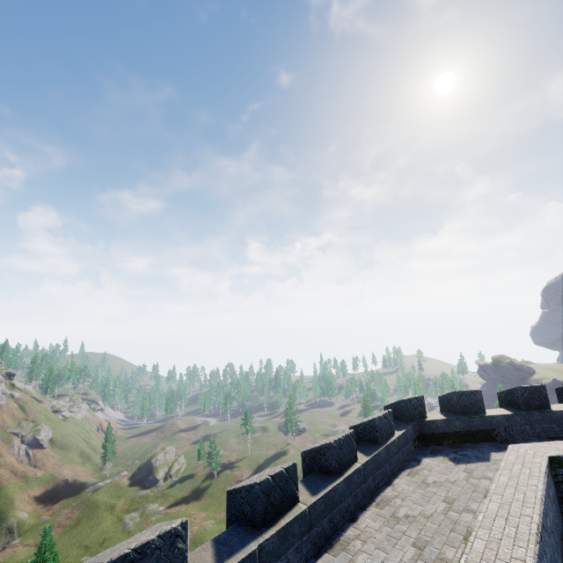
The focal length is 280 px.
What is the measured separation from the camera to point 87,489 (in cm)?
6656

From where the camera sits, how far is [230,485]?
219 ft

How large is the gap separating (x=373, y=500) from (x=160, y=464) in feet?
268

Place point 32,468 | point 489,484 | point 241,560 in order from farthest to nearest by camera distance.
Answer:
point 32,468 > point 489,484 > point 241,560

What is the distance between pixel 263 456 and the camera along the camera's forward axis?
79.2 meters

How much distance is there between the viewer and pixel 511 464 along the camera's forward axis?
8.12m

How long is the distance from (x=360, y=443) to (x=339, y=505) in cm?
303

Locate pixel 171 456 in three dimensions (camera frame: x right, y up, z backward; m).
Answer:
(-30.37, -48.04, -77.44)

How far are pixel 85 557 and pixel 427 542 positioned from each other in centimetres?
6423

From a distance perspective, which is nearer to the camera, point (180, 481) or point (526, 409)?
point (526, 409)

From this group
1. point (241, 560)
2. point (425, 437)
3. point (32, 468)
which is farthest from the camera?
point (32, 468)

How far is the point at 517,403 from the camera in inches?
511

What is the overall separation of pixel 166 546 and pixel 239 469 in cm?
8139

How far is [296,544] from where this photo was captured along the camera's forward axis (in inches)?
247

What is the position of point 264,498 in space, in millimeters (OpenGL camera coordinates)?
(-381, -4814, -6250)

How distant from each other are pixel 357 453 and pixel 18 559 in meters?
70.0

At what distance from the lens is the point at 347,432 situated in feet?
29.2

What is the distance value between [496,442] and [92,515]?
7526 centimetres

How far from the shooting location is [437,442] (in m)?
12.2

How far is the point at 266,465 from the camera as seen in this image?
73562mm

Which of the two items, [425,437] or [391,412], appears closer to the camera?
[391,412]

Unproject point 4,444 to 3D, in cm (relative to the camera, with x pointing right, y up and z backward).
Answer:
(-6671, -3935, -6788)

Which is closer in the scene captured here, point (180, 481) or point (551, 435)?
point (551, 435)
